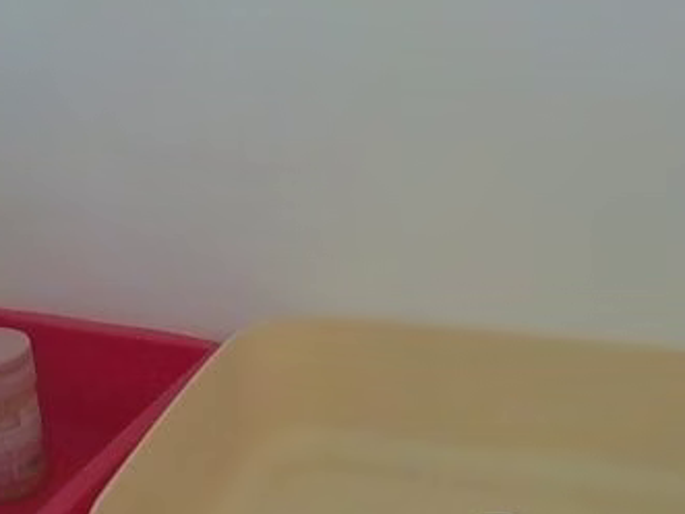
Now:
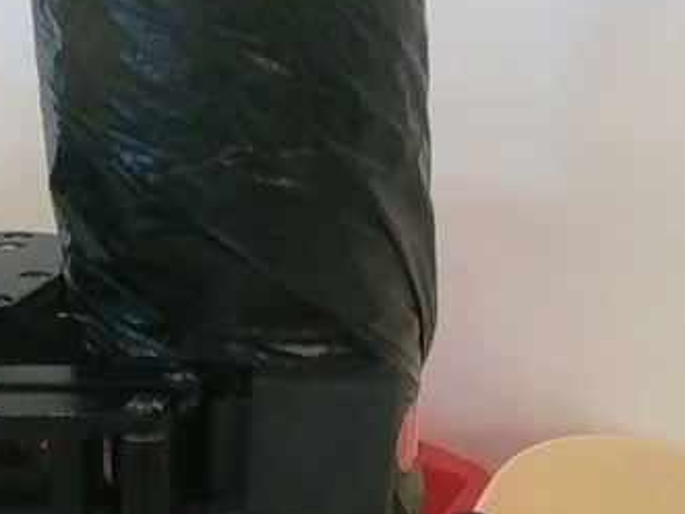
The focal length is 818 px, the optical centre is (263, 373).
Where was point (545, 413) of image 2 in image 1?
[263, 305]
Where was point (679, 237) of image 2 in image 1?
[331, 159]
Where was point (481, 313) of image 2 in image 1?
[210, 231]
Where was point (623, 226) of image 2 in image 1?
[296, 155]
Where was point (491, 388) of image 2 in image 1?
[224, 292]
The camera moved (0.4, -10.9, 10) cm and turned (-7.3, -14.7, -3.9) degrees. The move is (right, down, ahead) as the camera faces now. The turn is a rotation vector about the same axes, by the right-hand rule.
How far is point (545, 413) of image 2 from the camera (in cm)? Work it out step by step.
In image 1: (263, 305)
Lens distortion: small
With the camera's turn undone = (263, 305) rotated by (7.3, 14.7, 3.9) degrees = (489, 201)
Disparity in y = 201 - 413 = -212 px
Pixels from centre = 201 - 373 = -172 px
Depth = (focal length * move down - pixels from centre * move ahead) / disparity = (818 * (-10.9) - (-172) * 10) / (-212) = (-8916.2 - (-1720)) / (-212) = -7196.2 / (-212) = 33.9 cm
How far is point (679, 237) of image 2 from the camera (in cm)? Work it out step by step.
In image 1: (331, 159)
Lens distortion: small
With the camera's turn undone = (331, 159) rotated by (7.3, 14.7, 3.9) degrees = (581, 39)
Disparity in y = 39 - 237 = -198 px
Pixels from centre = 39 - 373 = -334 px
Depth = (focal length * move down - pixels from centre * move ahead) / disparity = (818 * (-10.9) - (-334) * 10) / (-198) = (-8916.2 - (-3340)) / (-198) = -5576.2 / (-198) = 28.2 cm
